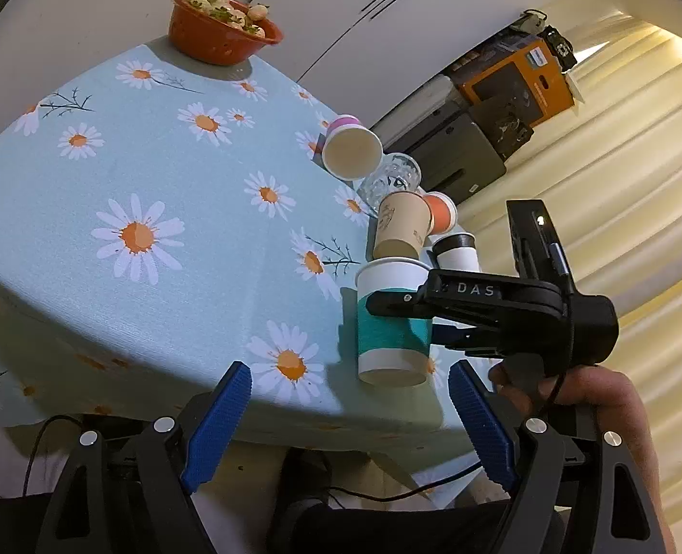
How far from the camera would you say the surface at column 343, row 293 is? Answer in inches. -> 10.7
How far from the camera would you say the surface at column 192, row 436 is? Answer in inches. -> 2.6
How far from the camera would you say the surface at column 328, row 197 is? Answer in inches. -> 13.1
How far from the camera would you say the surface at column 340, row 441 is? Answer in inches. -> 12.6
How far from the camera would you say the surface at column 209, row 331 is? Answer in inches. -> 6.5
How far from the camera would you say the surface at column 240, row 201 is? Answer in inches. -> 9.2
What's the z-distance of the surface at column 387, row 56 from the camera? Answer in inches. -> 48.1
